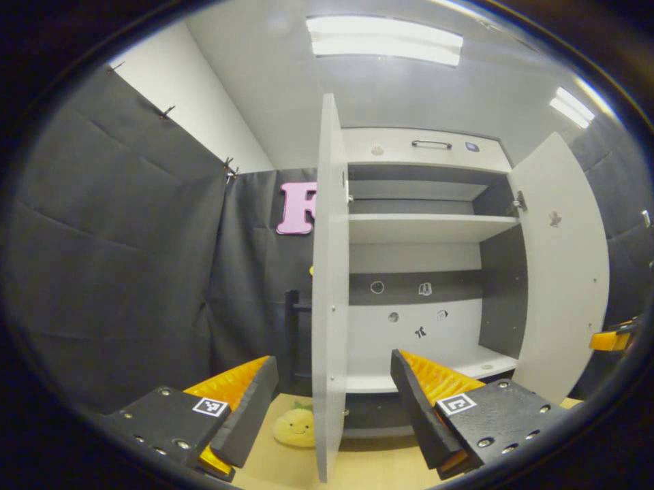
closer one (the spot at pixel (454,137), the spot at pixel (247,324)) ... the spot at pixel (454,137)
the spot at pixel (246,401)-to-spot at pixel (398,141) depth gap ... 234 millimetres
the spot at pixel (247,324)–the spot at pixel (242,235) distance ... 330 millimetres
